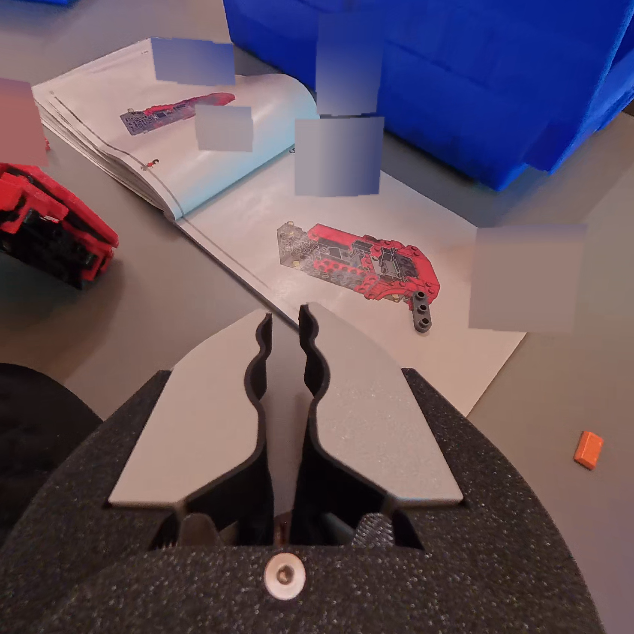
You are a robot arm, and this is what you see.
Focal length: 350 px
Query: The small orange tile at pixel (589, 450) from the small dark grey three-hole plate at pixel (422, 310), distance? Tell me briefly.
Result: approx 9.3cm
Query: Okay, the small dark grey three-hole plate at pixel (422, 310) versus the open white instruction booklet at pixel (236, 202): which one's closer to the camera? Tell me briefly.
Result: The small dark grey three-hole plate, I think.
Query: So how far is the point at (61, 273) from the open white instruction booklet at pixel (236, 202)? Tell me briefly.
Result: About 10.4cm.
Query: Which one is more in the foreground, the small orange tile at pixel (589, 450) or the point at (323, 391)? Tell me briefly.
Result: It looks like the point at (323, 391) is nearer.
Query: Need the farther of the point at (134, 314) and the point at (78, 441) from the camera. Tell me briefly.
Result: the point at (134, 314)
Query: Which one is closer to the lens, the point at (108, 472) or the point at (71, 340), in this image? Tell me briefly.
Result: the point at (108, 472)
